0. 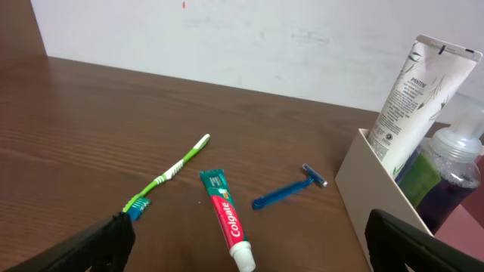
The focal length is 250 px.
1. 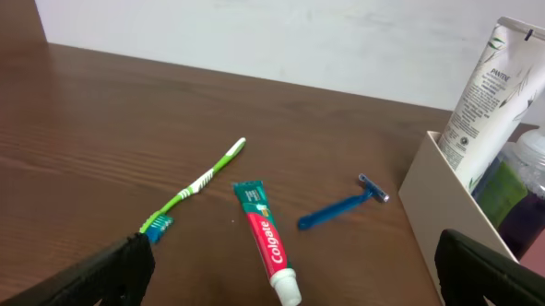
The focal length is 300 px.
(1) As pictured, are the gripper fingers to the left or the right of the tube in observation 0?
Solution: left
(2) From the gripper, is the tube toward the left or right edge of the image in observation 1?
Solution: right
